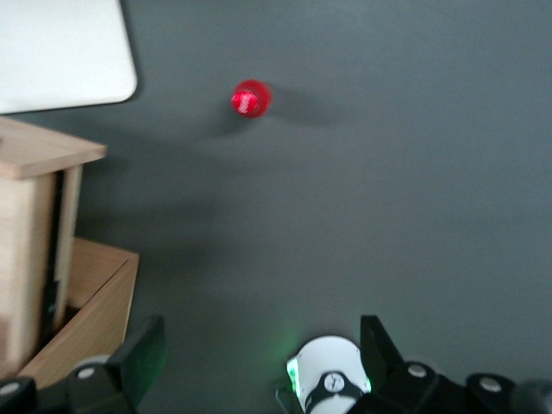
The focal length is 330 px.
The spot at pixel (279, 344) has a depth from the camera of 72 cm.
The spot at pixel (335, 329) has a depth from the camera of 71 cm.
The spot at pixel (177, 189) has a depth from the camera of 61 cm.
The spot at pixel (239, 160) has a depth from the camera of 59 cm.
